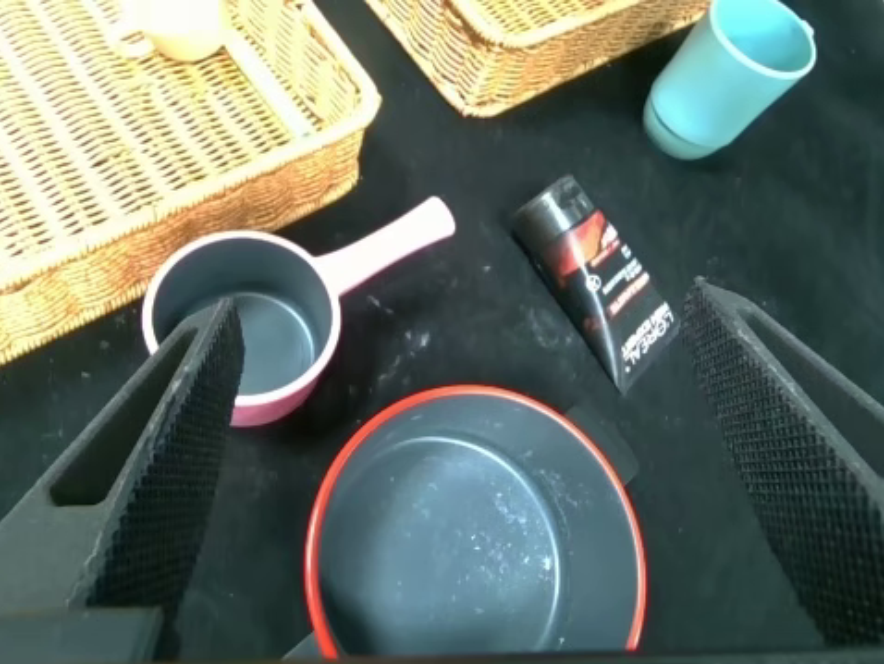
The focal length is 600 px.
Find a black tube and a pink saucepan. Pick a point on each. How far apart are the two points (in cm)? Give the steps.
Black tube: at (587, 265), depth: about 35.7 cm
Pink saucepan: at (250, 267), depth: about 31.0 cm
Offset across the image: about 18.8 cm
Depth offset = 35.7 - 31.0 = 4.7 cm
Distance = sqrt(offset across the image^2 + depth offset^2) = sqrt(18.8^2 + 4.7^2) = 19.4 cm
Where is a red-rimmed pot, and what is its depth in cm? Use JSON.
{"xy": [476, 544], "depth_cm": 31.0}
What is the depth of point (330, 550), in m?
0.290
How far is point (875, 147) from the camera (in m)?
0.531
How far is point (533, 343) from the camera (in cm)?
36.6
